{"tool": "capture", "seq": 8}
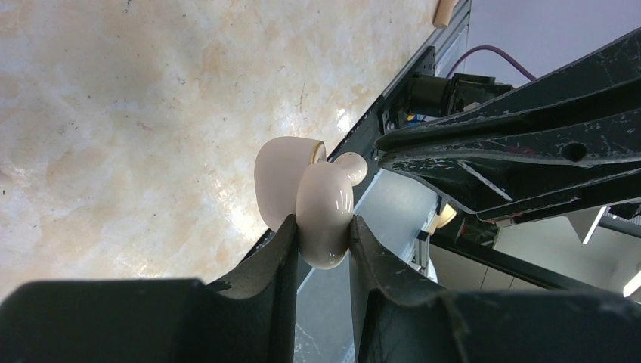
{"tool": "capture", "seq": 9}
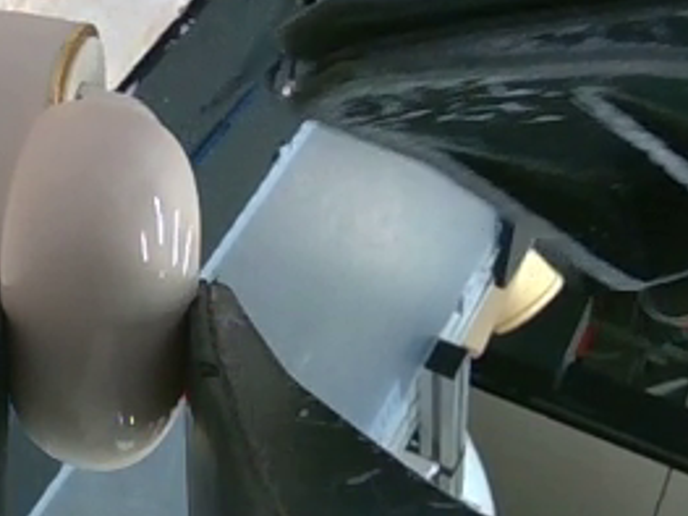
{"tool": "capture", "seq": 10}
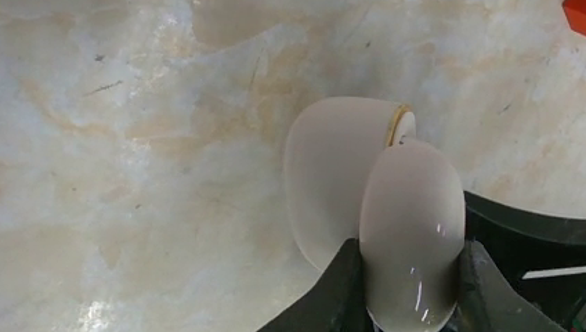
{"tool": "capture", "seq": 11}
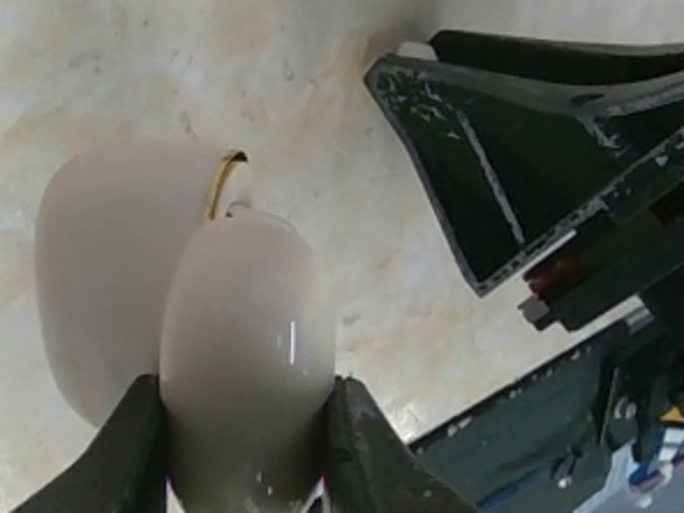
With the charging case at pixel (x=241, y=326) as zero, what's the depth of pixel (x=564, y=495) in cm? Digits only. 44.6
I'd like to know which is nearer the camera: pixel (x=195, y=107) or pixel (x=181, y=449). pixel (x=181, y=449)
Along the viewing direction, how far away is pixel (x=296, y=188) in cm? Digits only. 32.5
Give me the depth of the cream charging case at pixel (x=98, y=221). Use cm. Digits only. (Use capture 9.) 11.9
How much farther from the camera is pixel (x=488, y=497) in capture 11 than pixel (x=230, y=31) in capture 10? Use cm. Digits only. 27.6
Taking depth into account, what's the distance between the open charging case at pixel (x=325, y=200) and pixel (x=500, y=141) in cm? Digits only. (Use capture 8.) 8.4
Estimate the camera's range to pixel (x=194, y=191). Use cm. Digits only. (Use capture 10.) 25.4
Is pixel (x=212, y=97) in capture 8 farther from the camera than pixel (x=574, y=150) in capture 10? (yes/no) no
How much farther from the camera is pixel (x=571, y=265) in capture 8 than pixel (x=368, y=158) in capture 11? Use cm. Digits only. 393.8
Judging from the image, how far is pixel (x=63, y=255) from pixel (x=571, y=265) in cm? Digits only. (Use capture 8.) 543.4
